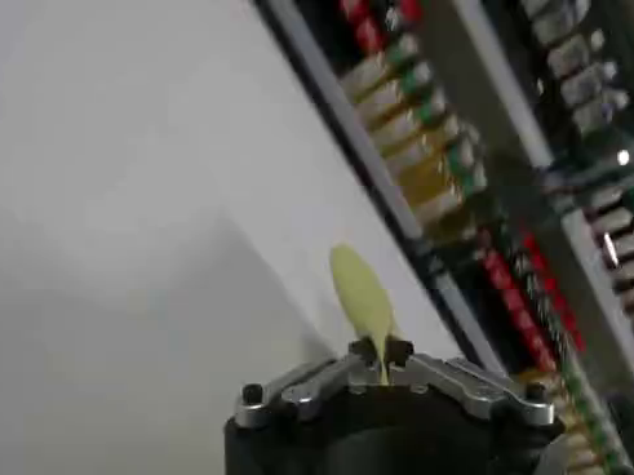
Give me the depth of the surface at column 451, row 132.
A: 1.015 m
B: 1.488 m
A
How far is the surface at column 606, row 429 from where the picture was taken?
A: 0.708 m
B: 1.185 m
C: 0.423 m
B
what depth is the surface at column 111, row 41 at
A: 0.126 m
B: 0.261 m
B
